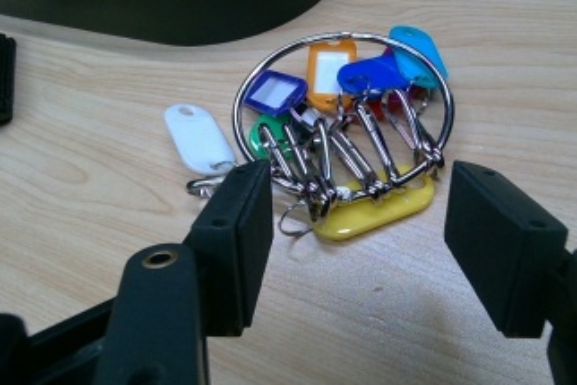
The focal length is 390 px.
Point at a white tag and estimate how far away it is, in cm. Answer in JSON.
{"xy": [206, 154], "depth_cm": 15.8}
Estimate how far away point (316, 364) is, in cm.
11.5
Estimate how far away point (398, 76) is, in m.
0.16
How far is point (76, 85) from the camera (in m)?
0.21
